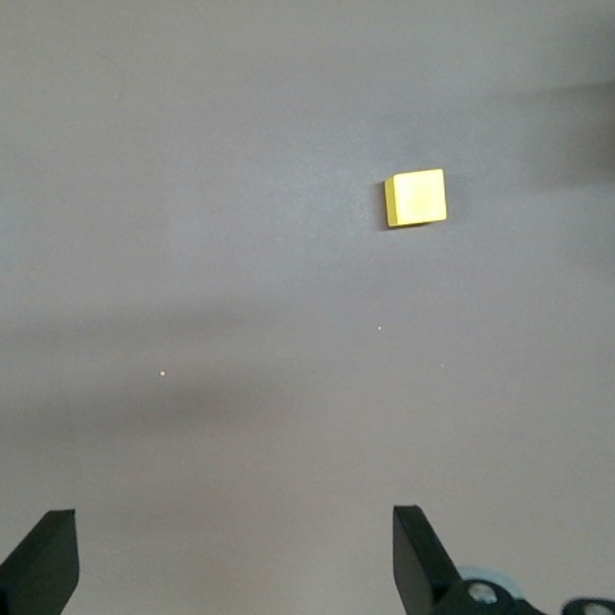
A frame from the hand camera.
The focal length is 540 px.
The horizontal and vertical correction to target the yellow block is 0.16 metres right and 0.14 metres up.
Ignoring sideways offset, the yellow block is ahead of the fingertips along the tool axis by 0.38 metres.
